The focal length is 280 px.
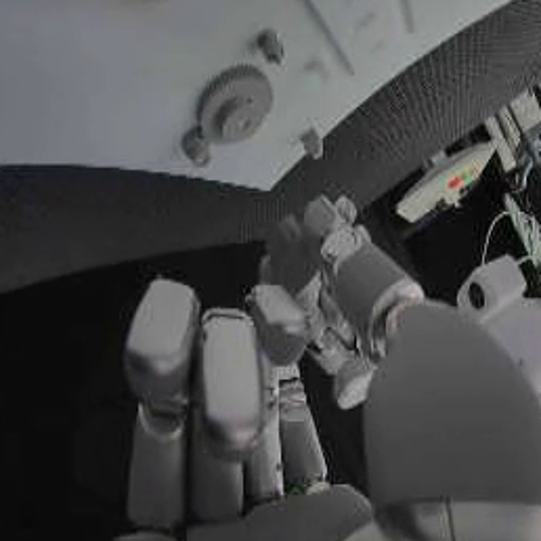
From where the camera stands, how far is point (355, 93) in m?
0.276

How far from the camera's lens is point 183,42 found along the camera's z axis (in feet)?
0.500

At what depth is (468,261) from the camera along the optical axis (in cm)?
217.5

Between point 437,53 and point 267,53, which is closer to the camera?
point 267,53

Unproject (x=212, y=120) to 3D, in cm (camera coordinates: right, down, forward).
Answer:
(-4.5, -9.0, 20.5)

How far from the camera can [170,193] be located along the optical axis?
0.923 ft

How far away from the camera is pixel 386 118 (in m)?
0.354

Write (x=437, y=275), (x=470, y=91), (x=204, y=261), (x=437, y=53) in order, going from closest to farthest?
(x=437, y=53)
(x=470, y=91)
(x=204, y=261)
(x=437, y=275)

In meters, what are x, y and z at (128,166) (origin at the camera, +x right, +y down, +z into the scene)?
(-0.114, -0.068, 0.213)

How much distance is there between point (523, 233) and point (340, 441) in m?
2.004

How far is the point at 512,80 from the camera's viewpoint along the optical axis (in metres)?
0.358

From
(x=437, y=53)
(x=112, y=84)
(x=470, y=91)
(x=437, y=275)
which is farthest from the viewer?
(x=437, y=275)

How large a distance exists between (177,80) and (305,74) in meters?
0.107

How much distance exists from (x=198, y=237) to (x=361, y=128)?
25.0 cm

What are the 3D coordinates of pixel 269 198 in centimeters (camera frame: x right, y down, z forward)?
(-0.3, -8.3, 40.6)

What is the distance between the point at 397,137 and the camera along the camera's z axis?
0.419 m

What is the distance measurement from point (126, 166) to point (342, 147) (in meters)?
0.280

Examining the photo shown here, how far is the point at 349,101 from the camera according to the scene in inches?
11.19

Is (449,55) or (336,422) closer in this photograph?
(449,55)

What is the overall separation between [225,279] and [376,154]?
588mm

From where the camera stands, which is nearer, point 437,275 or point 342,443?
point 342,443

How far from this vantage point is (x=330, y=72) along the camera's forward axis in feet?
0.760

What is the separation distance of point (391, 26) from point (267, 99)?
4.55 inches
